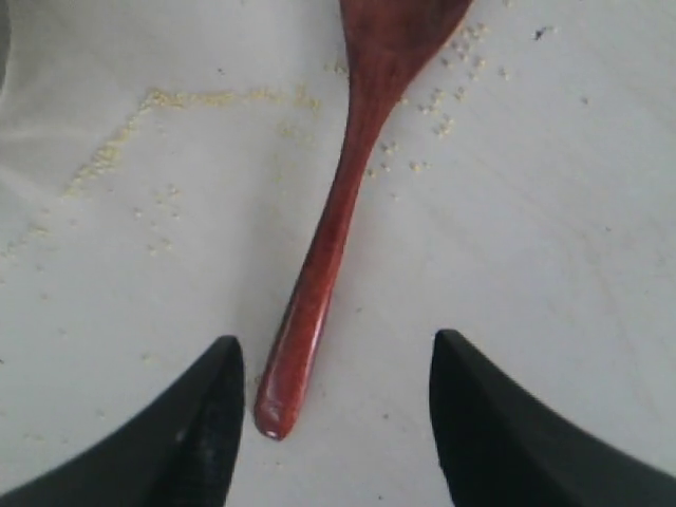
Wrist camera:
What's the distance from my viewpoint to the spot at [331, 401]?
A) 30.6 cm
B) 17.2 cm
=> B)
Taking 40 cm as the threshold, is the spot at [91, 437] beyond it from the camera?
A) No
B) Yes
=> A)
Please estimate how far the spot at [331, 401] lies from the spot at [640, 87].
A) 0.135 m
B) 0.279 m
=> A)
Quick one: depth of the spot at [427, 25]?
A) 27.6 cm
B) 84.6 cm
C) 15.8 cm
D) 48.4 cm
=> C)
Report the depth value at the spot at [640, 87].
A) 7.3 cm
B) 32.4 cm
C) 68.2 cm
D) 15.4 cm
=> D)
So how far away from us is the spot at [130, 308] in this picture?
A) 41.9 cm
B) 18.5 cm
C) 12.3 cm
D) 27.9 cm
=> B)
